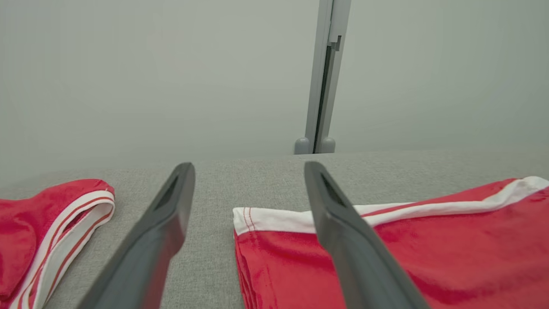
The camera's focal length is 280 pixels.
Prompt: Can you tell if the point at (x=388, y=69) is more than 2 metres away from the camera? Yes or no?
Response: No

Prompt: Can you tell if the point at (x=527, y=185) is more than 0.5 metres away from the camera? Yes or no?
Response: No

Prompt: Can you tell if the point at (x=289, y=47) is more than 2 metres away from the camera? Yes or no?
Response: No

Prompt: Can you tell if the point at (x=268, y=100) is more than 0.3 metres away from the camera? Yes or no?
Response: Yes

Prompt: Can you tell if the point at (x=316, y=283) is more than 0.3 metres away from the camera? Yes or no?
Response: No

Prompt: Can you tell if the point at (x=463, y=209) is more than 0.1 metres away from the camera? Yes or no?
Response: Yes

